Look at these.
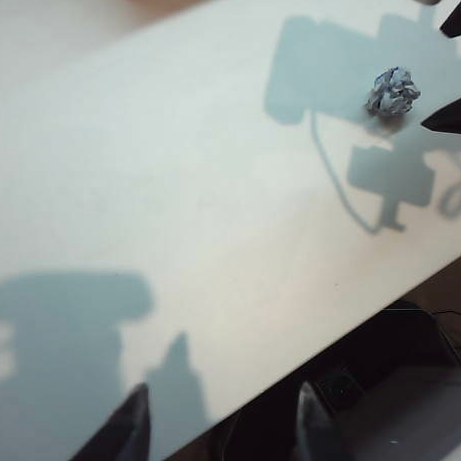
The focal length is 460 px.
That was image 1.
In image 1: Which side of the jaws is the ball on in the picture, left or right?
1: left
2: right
2
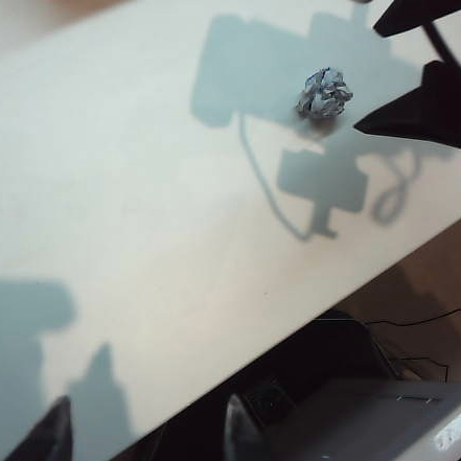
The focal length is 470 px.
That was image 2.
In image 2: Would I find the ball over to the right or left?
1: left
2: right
2
